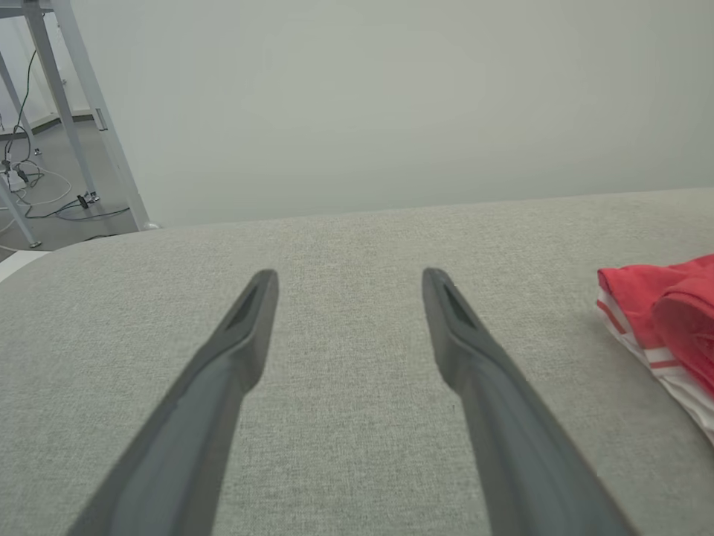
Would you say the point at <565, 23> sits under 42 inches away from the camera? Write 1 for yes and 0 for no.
1
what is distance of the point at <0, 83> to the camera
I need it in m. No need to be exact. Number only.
1.84
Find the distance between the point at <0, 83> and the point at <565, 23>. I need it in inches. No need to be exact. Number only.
109
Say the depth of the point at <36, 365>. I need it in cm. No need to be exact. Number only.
25
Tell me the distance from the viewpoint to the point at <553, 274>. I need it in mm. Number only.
308
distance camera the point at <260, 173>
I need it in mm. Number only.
638
